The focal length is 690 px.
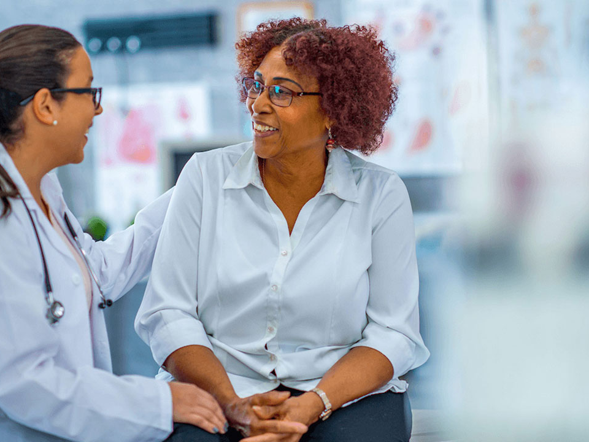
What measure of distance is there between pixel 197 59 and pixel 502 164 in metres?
2.50

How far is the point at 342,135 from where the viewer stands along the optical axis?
1740 mm

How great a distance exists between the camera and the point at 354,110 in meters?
1.71

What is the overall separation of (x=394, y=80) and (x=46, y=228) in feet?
3.44

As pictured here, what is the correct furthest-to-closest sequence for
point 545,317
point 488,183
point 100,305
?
point 488,183, point 545,317, point 100,305

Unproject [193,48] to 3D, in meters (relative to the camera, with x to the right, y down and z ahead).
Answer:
(-0.80, -1.36, 5.48)

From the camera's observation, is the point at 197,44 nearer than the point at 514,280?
No

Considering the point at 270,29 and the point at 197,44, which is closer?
the point at 270,29

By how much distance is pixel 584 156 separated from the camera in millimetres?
4232

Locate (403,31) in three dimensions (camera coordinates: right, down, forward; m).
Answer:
(0.78, -1.37, 5.00)

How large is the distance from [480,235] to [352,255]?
3.07 meters

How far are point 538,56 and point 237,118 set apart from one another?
2271 millimetres

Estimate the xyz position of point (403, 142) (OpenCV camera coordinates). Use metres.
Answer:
(0.78, -0.56, 4.98)

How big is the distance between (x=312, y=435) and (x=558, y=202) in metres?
3.26

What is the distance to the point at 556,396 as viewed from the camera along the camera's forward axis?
3.21m

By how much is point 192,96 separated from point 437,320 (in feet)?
9.31

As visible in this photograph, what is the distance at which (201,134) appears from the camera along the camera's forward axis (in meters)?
5.53

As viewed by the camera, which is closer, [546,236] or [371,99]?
[371,99]

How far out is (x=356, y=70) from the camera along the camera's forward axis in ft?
5.56

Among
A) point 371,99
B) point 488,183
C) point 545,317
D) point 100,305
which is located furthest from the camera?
point 488,183

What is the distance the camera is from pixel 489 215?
4.50 metres

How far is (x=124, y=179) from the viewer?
5.58m

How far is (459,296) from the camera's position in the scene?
417 cm
